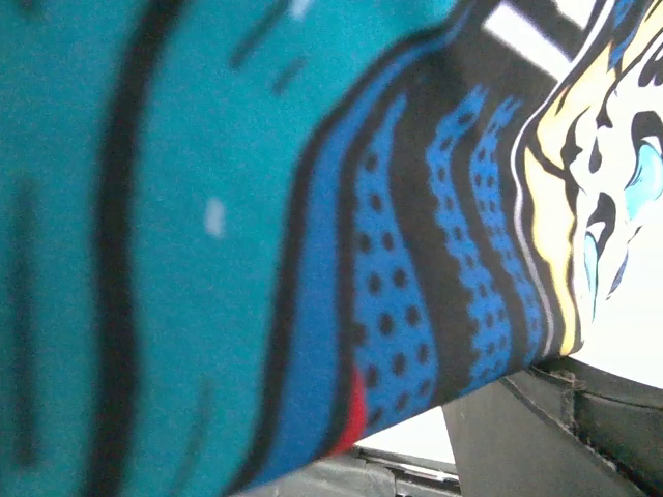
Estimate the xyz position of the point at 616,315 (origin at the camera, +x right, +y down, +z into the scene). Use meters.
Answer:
(0.147, 0.035, 0.240)

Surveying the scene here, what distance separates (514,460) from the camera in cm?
8.9

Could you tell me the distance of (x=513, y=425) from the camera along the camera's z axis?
89 millimetres

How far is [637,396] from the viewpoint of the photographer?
65 millimetres

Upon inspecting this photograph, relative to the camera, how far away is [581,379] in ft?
0.253

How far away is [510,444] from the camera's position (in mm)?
90

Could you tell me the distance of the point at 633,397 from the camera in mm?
64

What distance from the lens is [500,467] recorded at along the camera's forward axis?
0.094 m

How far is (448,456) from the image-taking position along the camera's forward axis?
284 millimetres

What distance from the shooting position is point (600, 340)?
0.800 ft

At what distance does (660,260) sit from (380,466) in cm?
20.5

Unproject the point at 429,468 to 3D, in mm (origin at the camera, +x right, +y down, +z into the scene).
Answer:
(62, 141, 290)

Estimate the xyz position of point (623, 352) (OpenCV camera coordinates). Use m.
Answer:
(0.150, 0.054, 0.239)
